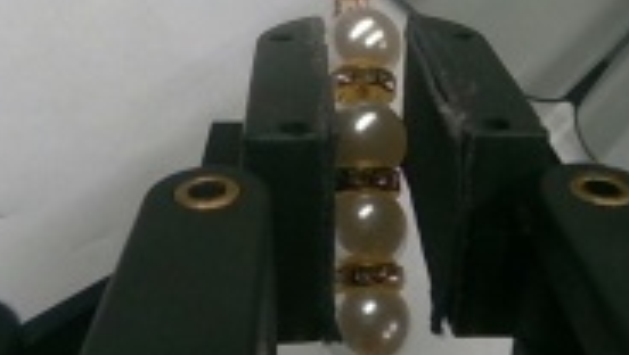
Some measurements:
For this image, determine the depth of the surface at (275, 172).
[A] 7.9 centimetres
[B] 5.1 centimetres
[C] 3.3 centimetres
[D] 12.2 centimetres
Answer: A
How far from the camera would you say the surface at (35, 32) is?
[A] 9.4 centimetres
[B] 14.6 centimetres
Answer: B
Compute the depth of the surface at (463, 49) in camera coordinates.
[A] 9.7 centimetres
[B] 20.6 centimetres
Answer: A
Tell me how far it is between the surface at (463, 49) and the surface at (15, 254).
[A] 14.6 centimetres
[B] 8.2 centimetres
Answer: B
Which object, the surface at (576, 148) or the surface at (15, 254), has more distance to the camera?
[A] the surface at (576, 148)
[B] the surface at (15, 254)
Answer: A
When you look at this picture and think about how far things are from the camera, which would you say is nearer, the surface at (1, 104) or the surface at (162, 298)?
[A] the surface at (1, 104)
[B] the surface at (162, 298)
Answer: B
How far is the surface at (35, 32) located from the surface at (1, 104)?
Answer: 1.7 centimetres
What's the straight distance from the surface at (576, 148) over to the surface at (162, 298)?
[A] 11.7 centimetres
[B] 7.6 centimetres
[C] 17.9 centimetres
Answer: A
